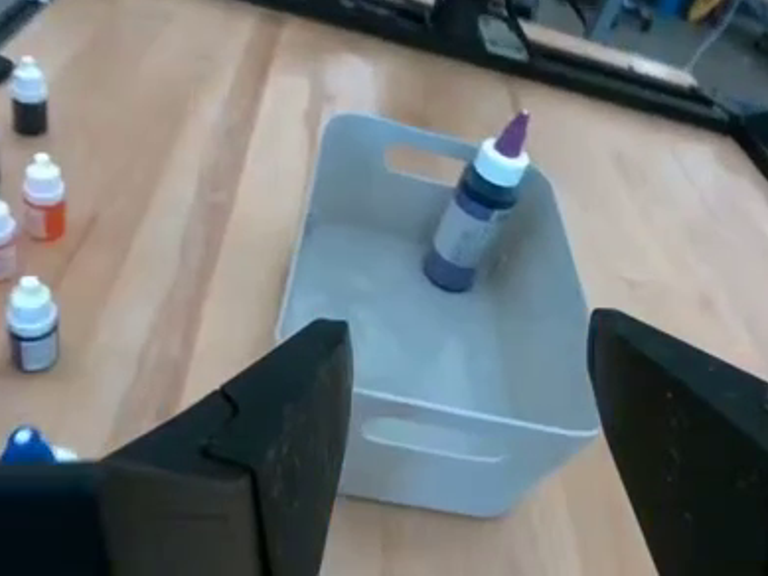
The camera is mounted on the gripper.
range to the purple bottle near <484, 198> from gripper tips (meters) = 0.25
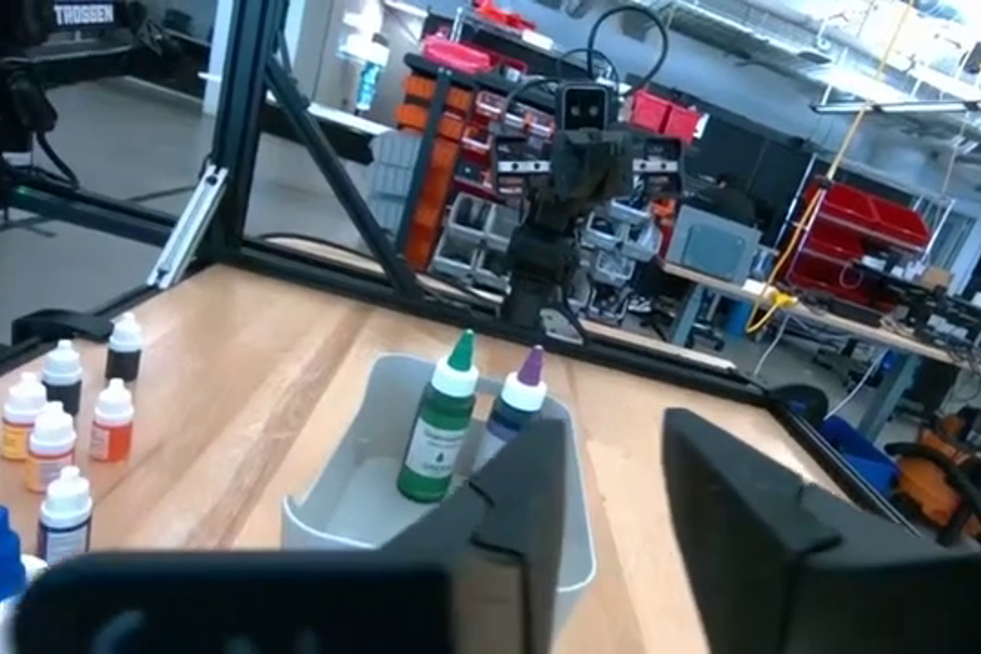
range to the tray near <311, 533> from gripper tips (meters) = 0.17
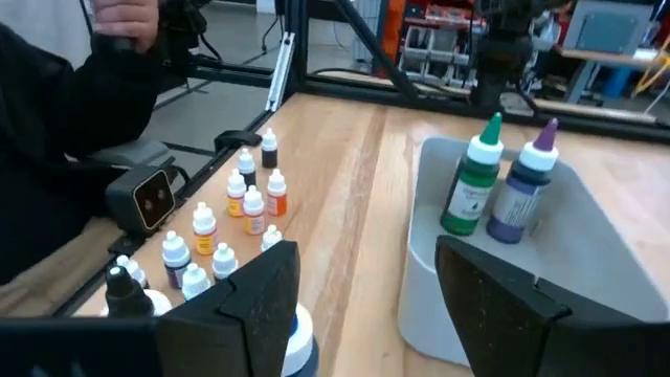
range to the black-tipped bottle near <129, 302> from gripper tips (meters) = 0.09
